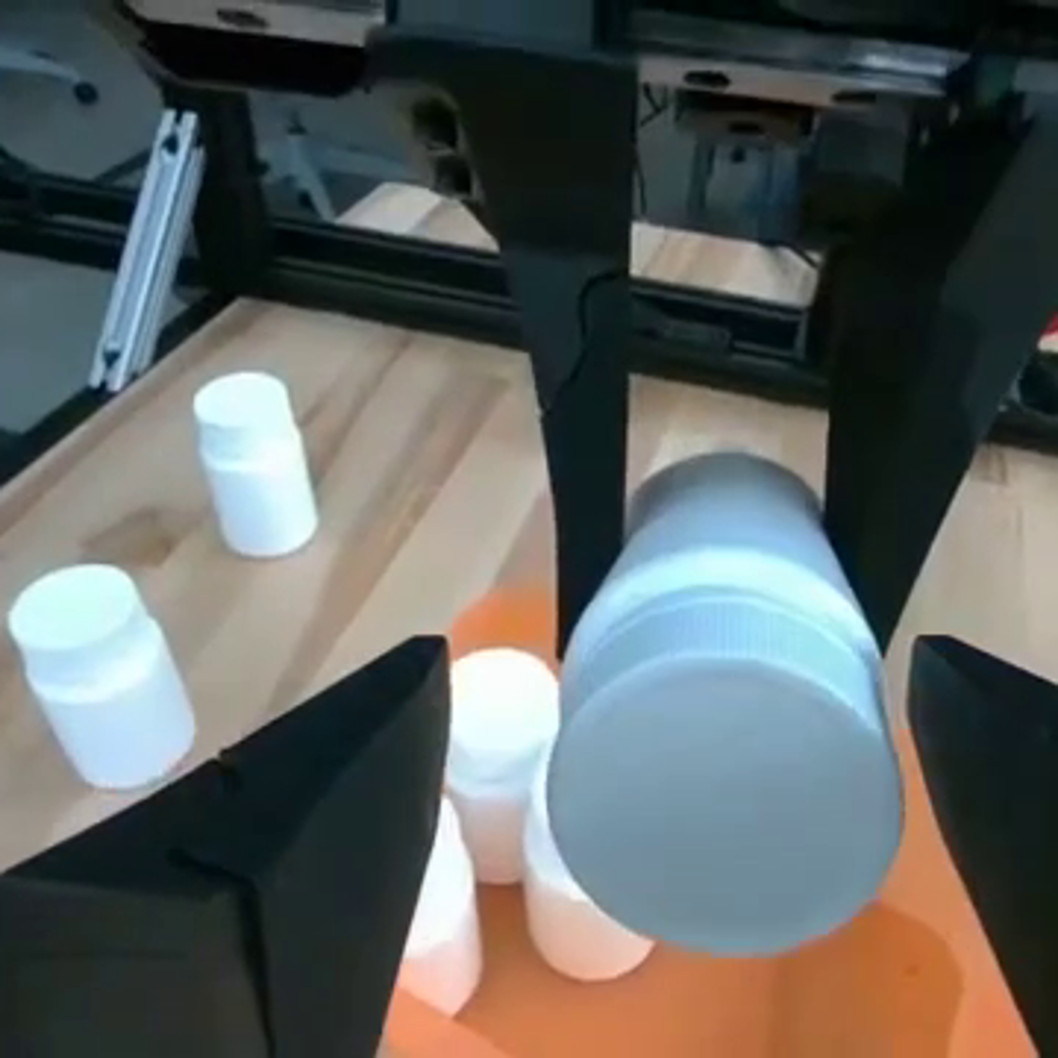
need width of the white cap at pixel 242,407
I need it in meters. No need to be exact. Around 0.03 meters, I'd say.
How far is the orange basket at pixel 894,988 from the white cap at pixel 242,407? I need it in meters. No need to be exact. Roughly 0.30 meters in a straight line.
distance from camera to the white cap at pixel 242,407? I need it in meters. No need to be exact. Maybe 0.37 meters.
Estimate how far from the lens the orange basket is. I need it in meters. No need to be exact. It's 0.28 meters away.
